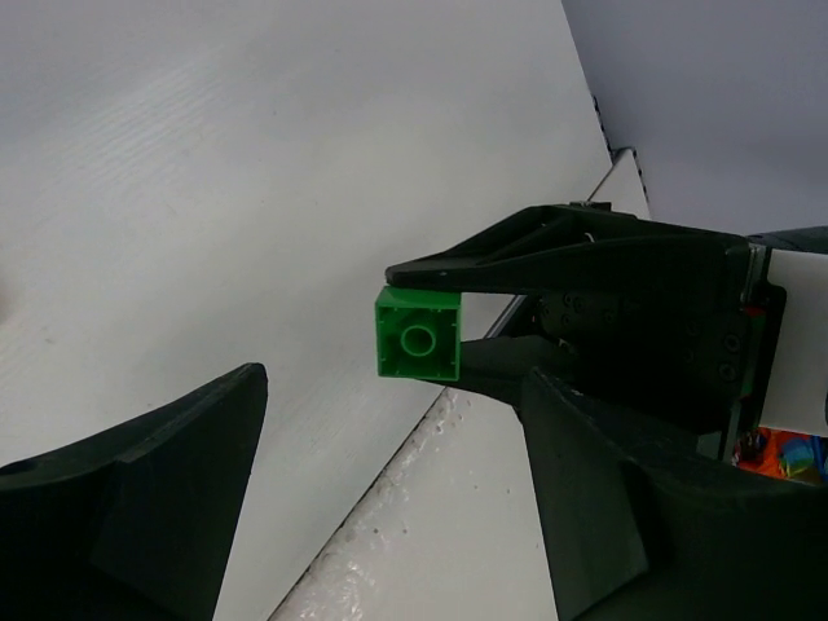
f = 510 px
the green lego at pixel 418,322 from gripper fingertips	3.9 cm
